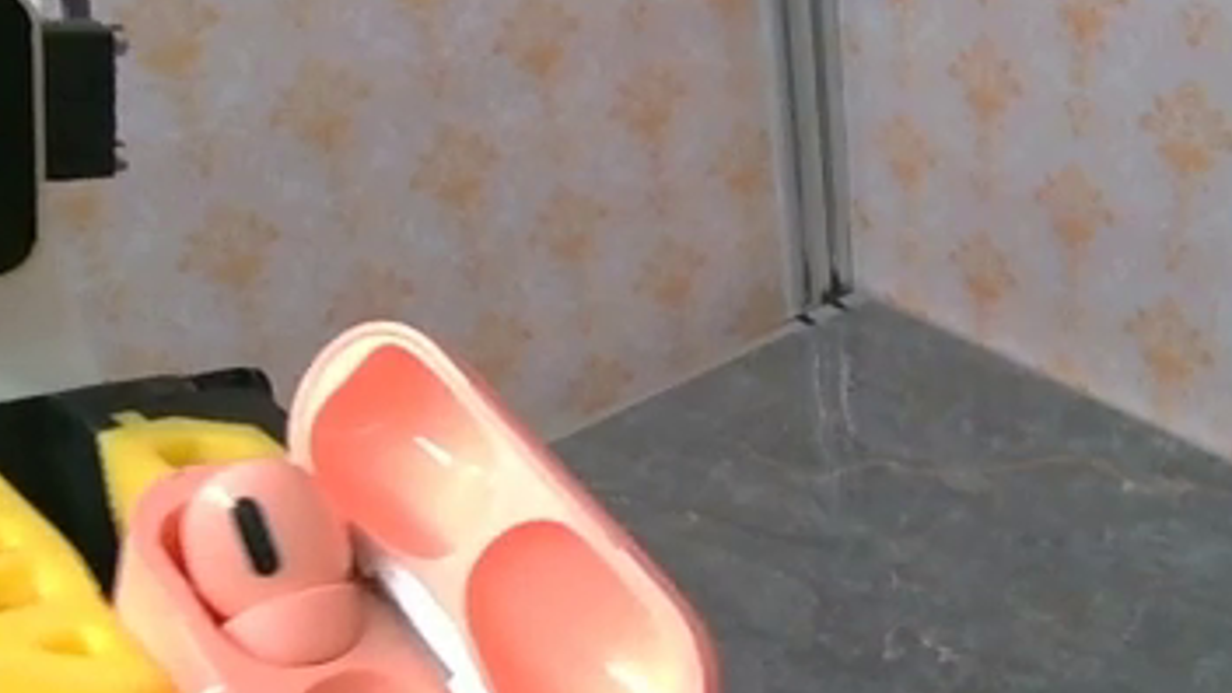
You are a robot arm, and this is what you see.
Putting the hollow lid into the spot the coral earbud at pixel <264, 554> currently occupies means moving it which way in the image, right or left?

left

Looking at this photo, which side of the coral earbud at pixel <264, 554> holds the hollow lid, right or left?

right

